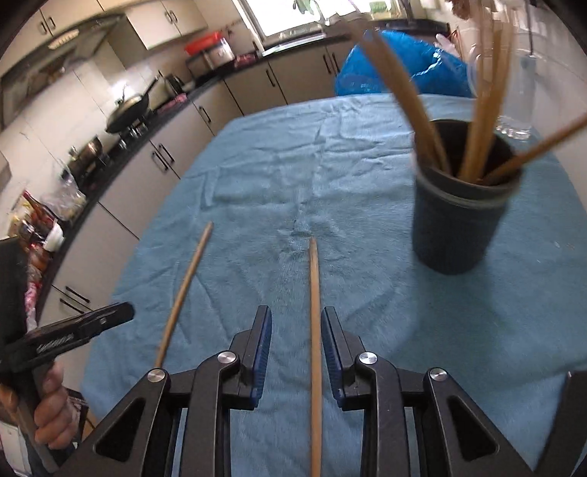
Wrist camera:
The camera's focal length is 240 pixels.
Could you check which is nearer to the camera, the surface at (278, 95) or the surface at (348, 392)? surface at (348, 392)
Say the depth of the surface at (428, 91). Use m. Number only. 0.377
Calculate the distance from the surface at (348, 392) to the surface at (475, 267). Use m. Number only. 0.169
